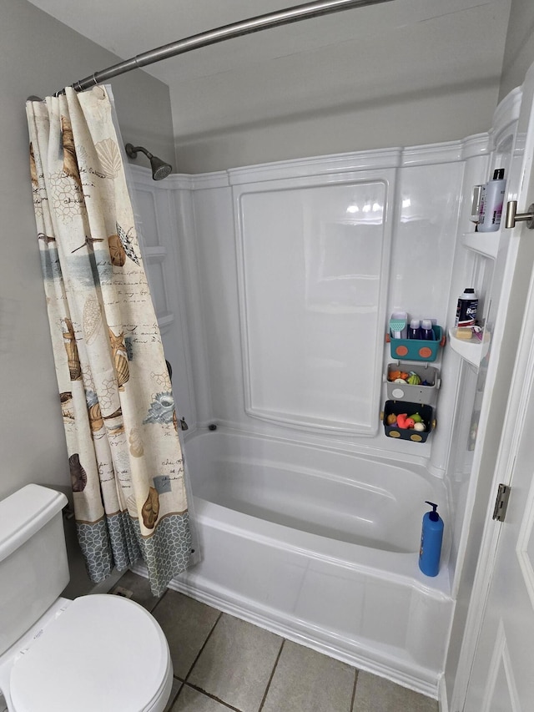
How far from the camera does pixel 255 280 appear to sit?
205 centimetres

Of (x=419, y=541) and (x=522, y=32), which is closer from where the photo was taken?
(x=522, y=32)

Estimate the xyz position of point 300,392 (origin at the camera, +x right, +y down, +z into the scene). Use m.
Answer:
(0.20, 0.21, 2.14)

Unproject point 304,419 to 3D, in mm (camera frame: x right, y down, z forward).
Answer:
(218, 373, 2164)

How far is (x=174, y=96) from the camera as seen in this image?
1965 mm

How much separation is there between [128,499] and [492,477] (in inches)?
50.3

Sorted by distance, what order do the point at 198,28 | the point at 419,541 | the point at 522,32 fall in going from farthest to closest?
the point at 419,541
the point at 198,28
the point at 522,32

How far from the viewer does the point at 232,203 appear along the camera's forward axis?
1.97 metres

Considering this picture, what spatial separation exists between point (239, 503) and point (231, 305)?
3.89ft

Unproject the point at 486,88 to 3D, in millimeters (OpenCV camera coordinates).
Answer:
(869, -1059, 1460)

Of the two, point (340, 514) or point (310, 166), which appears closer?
point (310, 166)

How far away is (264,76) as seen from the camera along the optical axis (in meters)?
1.76

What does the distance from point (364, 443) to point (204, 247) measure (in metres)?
1.43

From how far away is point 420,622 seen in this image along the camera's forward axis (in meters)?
1.29

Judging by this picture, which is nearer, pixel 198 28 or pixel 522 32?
pixel 522 32

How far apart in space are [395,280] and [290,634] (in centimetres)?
163

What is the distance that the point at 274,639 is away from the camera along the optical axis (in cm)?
153

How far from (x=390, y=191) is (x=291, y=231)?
1.65ft

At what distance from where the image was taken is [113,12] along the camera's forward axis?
1.33 metres

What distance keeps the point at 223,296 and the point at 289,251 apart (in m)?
0.49

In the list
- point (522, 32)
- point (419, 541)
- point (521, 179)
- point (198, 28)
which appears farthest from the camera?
point (419, 541)

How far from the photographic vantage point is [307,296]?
1954 mm

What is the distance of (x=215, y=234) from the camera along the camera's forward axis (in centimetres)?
207
